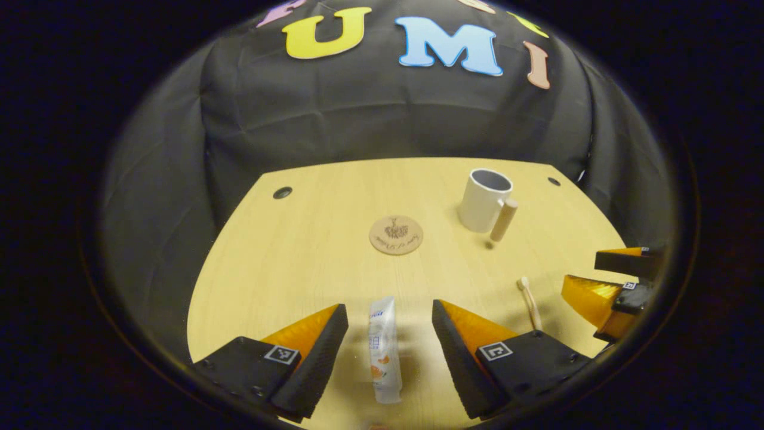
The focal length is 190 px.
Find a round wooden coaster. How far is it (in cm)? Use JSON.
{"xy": [396, 235], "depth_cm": 33.3}
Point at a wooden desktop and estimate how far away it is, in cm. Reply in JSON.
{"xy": [310, 263], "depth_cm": 29.6}
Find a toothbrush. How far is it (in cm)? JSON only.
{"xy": [529, 301], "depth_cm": 21.7}
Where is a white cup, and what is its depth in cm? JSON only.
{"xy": [484, 200], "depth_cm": 28.8}
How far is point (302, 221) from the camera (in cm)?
37.2
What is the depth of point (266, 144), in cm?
68.1
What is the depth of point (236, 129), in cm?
58.9
